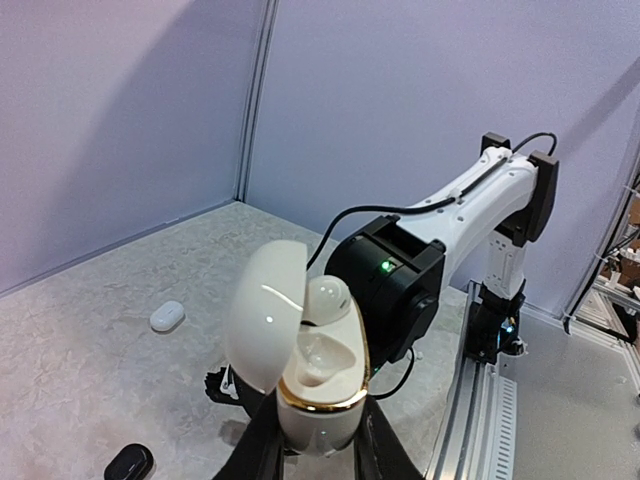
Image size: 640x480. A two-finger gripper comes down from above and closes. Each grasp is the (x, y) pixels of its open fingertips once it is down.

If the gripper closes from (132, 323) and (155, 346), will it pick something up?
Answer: No

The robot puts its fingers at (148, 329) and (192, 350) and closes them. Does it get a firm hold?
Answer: No

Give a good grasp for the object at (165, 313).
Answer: [[146, 311], [186, 331]]

